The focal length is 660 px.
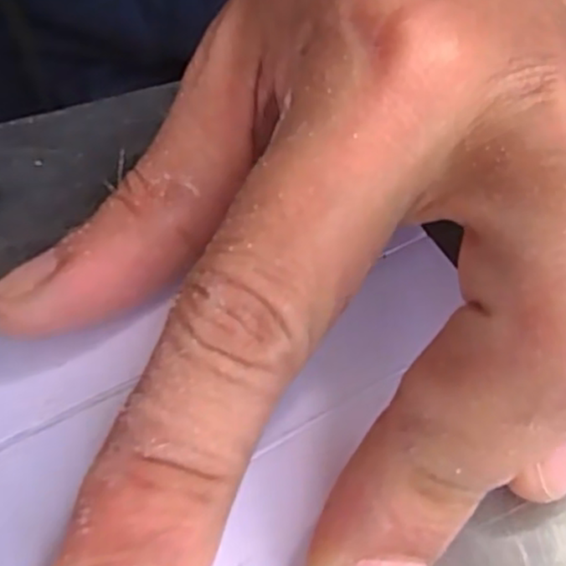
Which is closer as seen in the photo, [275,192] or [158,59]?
[275,192]

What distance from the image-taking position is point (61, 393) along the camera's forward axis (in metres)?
0.122

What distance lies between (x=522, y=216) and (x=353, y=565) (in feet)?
0.154

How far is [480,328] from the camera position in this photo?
2.91 inches

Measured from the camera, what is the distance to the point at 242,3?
0.407ft

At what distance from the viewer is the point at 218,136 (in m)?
0.123

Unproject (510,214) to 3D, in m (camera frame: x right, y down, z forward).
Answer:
(0.027, -0.008, 0.077)

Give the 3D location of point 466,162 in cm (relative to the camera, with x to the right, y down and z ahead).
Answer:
(2.6, -1.7, 9.0)

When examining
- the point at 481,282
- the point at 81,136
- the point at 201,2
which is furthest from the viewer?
the point at 201,2

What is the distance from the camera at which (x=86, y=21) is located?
472mm

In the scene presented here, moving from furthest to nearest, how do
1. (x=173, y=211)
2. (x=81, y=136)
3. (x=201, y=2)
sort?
1. (x=201, y=2)
2. (x=81, y=136)
3. (x=173, y=211)

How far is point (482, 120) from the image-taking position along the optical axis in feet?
0.295

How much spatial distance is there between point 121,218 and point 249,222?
0.033m

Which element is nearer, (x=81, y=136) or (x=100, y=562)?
(x=100, y=562)

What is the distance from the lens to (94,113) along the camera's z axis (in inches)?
6.57

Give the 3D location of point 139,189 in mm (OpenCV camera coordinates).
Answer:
(-24, -17, 121)

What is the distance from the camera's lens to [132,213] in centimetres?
11.9

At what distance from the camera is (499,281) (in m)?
0.073

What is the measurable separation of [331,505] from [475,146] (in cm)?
5.0

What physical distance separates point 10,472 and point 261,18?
0.081m

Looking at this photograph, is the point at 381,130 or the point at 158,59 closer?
the point at 381,130

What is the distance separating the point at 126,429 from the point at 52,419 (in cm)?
2.6
